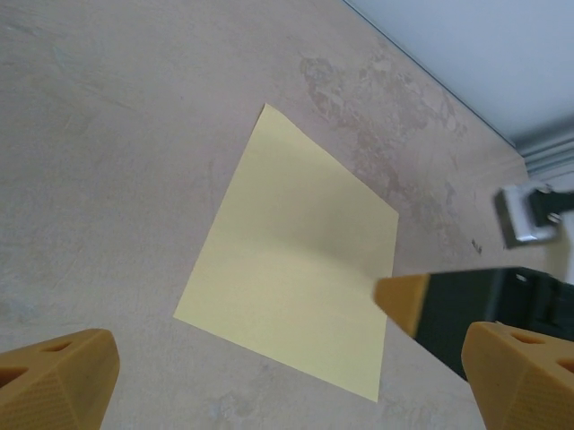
1. Can you confirm the jaws are lined up with the sheet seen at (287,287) to within 40 millimetres? Answer yes or no.
no
2. What is the forward (approach-axis) distance from the jaw tips to the sheet? Give it in millimetres. Don't use digits.
one hundred forty-eight millimetres
